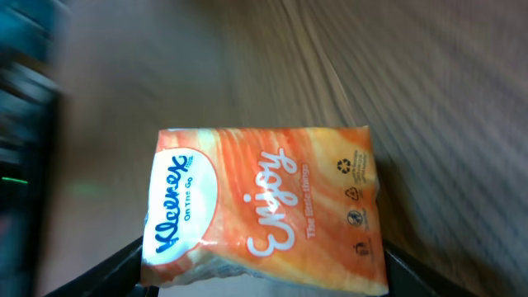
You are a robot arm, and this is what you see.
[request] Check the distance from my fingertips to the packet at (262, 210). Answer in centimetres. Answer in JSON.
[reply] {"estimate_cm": 2.3}
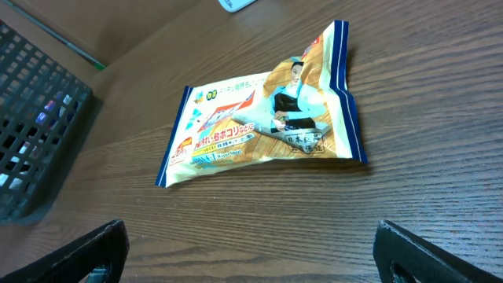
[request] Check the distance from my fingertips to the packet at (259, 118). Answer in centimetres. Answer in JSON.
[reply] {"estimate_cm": 11.6}
